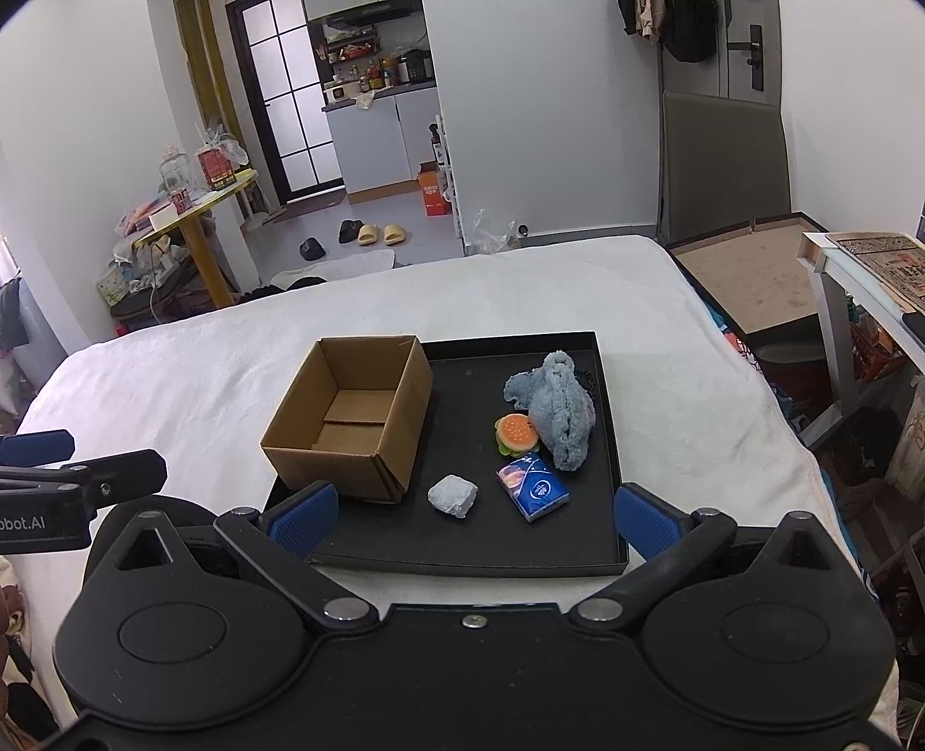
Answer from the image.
Q: the small blue packet, width
A) 1.1 inches
B) 2.1 inches
A: B
Q: What's the range from the camera to the black tray?
A) 4.5 inches
B) 16.7 inches
C) 32.1 inches
D) 8.6 inches
A: B
Q: Which is at a greater distance from the camera, the cardboard box located at (348,420) or the small blue packet?
A) the small blue packet
B) the cardboard box
A: B
